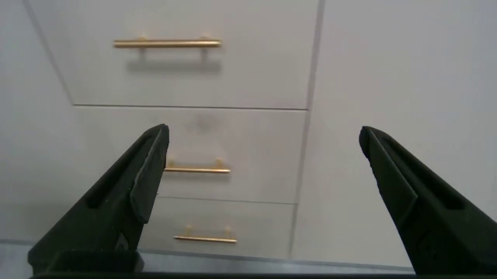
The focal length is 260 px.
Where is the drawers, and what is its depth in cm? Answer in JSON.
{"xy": [194, 78], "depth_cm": 38.7}
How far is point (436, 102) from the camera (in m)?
0.396
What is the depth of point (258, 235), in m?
0.630
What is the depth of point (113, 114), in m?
0.431
